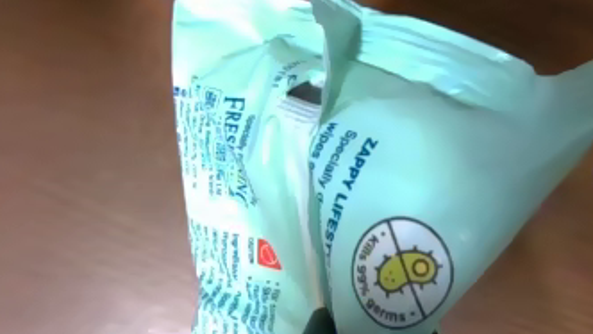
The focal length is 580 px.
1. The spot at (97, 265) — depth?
0.222 m
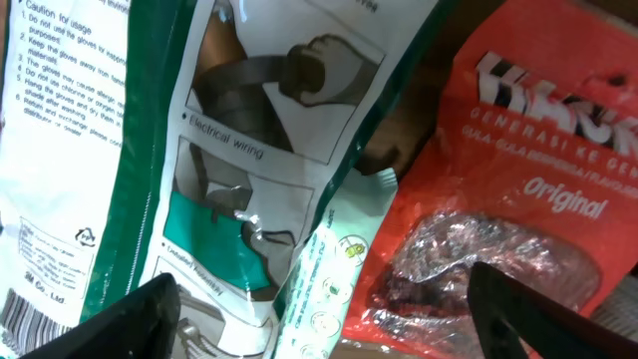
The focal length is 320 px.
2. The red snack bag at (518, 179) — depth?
0.109 m
